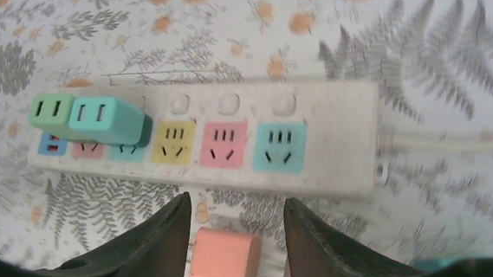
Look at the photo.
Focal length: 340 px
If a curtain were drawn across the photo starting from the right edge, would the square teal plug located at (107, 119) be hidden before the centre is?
no
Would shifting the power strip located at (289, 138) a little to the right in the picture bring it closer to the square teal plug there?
no
